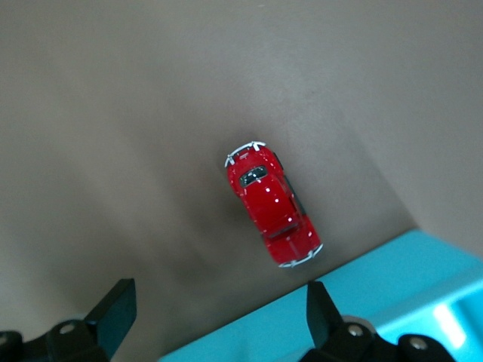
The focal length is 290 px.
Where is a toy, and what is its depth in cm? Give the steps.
Pixel: (259, 181)
Edges: (240, 146), (301, 262)
Apparent size = √((301 − 240)² + (262 − 146)²) = 131 px
Actual size ≈ 11.5 cm
Depth = focal length × actual size / apparent size = 290 × 11.5 / 131 = 25.5 cm
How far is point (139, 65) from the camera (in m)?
0.257
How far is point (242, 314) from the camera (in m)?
0.295
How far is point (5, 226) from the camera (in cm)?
29.7
